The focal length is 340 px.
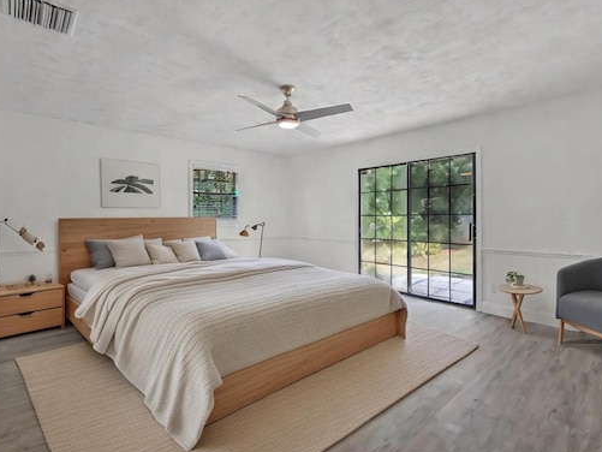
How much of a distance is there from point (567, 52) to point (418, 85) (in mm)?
1096

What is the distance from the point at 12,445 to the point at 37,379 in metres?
0.80

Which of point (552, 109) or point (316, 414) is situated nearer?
point (316, 414)

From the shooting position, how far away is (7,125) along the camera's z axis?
364 cm

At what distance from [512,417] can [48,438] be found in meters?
2.67

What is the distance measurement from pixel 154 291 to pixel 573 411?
2.94m

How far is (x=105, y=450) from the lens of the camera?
5.72 ft

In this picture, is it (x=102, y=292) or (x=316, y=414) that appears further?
(x=102, y=292)

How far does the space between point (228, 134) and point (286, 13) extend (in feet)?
9.60

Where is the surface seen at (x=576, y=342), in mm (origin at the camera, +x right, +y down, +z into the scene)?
(2567, 1080, 3223)

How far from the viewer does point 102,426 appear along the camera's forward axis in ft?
6.35

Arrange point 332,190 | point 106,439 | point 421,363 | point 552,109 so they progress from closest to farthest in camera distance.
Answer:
point 106,439 < point 421,363 < point 552,109 < point 332,190

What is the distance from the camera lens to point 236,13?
204 cm

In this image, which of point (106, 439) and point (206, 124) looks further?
point (206, 124)

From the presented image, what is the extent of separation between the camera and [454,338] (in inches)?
131

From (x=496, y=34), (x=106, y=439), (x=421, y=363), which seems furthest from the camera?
(x=421, y=363)

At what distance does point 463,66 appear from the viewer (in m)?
2.80

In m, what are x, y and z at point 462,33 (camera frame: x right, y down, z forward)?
(1.09, -1.32, 2.30)

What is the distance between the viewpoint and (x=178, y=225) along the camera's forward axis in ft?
16.2

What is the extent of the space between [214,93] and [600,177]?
3.91m

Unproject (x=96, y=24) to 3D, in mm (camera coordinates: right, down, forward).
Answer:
(-1319, -1299, 2113)

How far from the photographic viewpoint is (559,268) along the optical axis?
12.1 feet

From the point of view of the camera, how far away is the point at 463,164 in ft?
14.4
